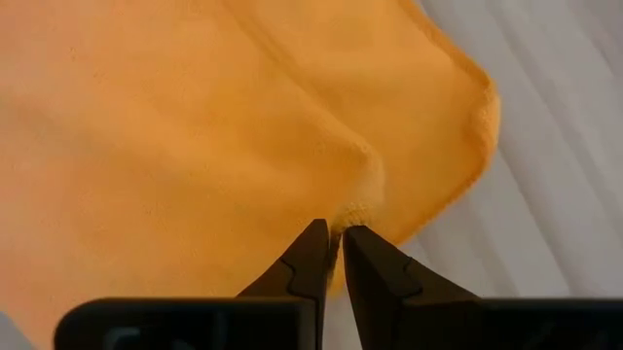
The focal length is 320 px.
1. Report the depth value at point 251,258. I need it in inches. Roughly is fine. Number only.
5
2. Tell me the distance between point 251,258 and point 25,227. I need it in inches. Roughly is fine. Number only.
4
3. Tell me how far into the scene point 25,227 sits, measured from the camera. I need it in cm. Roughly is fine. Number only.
14
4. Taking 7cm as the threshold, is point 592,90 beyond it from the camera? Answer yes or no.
yes
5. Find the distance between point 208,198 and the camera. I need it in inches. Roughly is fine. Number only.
5
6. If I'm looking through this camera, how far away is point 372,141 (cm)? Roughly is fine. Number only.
14
